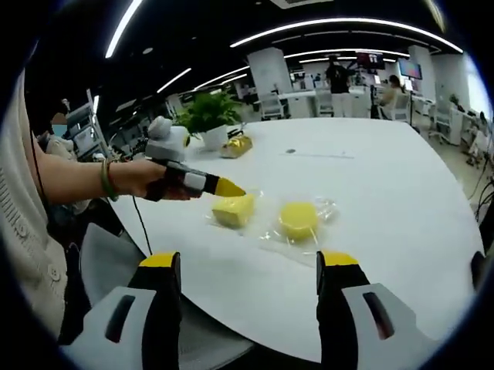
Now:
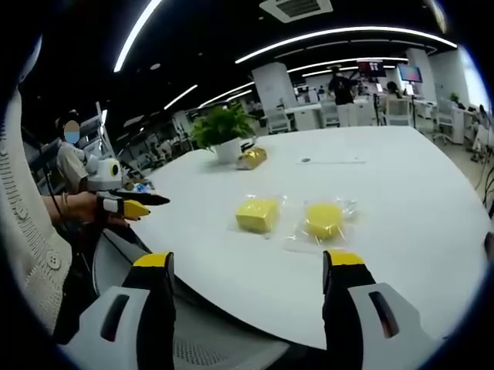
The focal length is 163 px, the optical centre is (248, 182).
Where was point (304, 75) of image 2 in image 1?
[301, 62]
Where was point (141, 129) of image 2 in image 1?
[134, 112]
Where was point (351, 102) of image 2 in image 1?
[347, 91]
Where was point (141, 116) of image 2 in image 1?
[134, 100]
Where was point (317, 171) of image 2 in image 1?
[301, 164]
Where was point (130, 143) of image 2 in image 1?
[123, 128]
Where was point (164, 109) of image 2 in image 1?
[157, 92]
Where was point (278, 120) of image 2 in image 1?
[271, 105]
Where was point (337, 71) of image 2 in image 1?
[335, 60]
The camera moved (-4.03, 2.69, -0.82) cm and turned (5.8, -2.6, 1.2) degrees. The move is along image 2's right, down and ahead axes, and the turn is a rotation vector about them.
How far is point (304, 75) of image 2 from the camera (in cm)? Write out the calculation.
Match in image 1: (301, 62)
Lens distortion: too large to triangulate
Estimated depth ≈ 445.2 cm
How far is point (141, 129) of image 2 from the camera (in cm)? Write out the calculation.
Match in image 1: (134, 112)
Lens distortion: too large to triangulate
Estimated depth ≈ 472.9 cm
